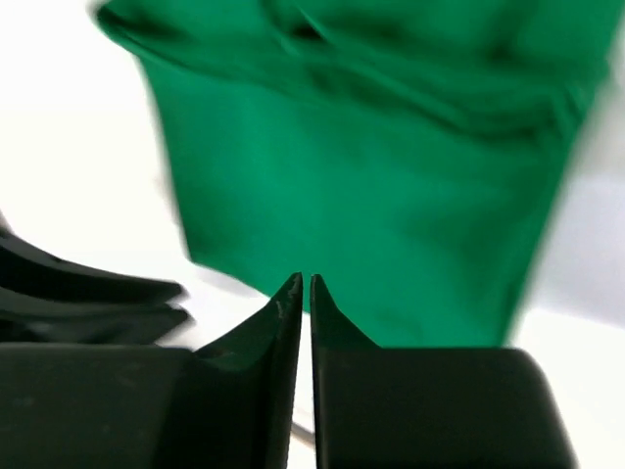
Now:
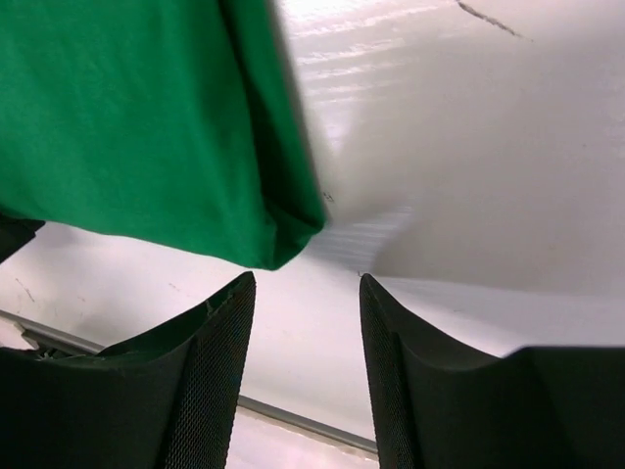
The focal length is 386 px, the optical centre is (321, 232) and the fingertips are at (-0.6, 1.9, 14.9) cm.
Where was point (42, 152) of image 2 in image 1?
[290, 250]
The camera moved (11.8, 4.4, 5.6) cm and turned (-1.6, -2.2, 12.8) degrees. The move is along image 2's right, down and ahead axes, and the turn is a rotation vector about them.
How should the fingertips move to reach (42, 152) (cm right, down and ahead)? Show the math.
In image 1: (290, 250)
Lens distortion: small
With the camera's turn undone = (290, 250) rotated by (1.6, 2.2, -12.8) degrees = (308, 244)
Disparity in x = 308 - 42 = 266 px
Pixels from centre = 308 - 321 = -13 px
Depth = (focal length * move right - pixels from centre * move ahead) / disparity = (386 * 11.8 - (-13) * 5.6) / 266 = (4554.8 - (-72.8)) / 266 = 4627.6 / 266 = 17.4 cm
Right of the camera: about -12.8 cm
Down from the camera: about -3.7 cm
From the fingertips = (right, down, depth) - fingertips = (-12.8, -3.7, 17.4) - (-0.6, 1.9, 14.9) = (-12.2, -5.6, 2.5) cm
Between the fingers? no
